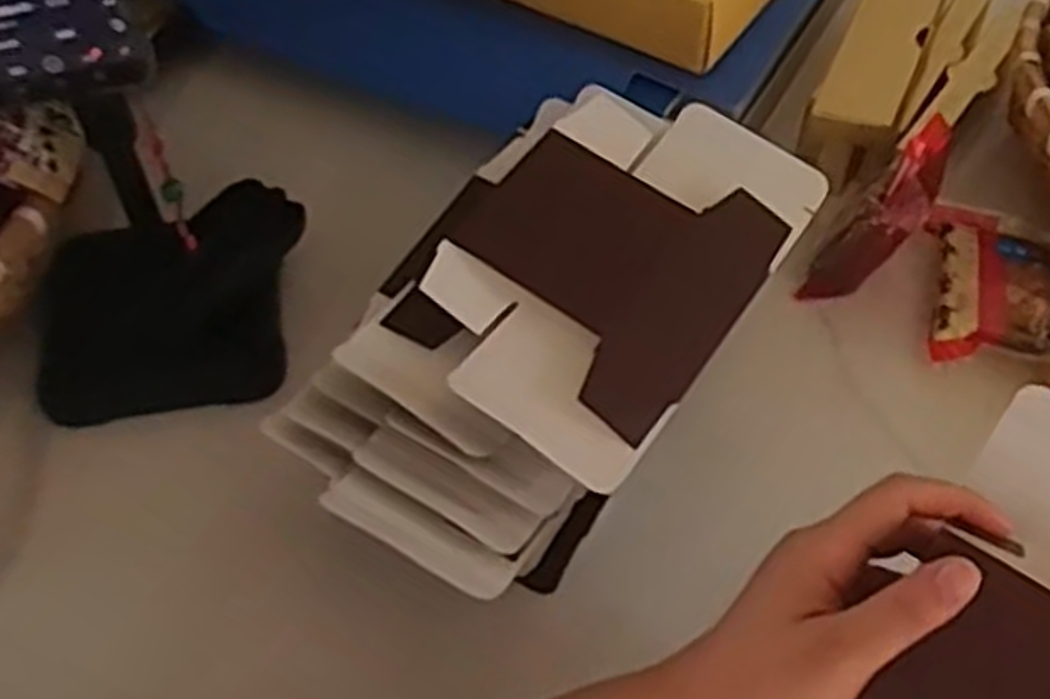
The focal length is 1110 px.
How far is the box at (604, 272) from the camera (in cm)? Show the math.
Edges: (709, 108), (486, 415)
Actual size ≈ 17.9 cm
Size in the image = sqrt((709 - 486)^2 + (415 - 108)^2) = 379 px
Distance = focal length * actual size / size in the image = 1110 * 17.9 / 379 = 52.4 cm
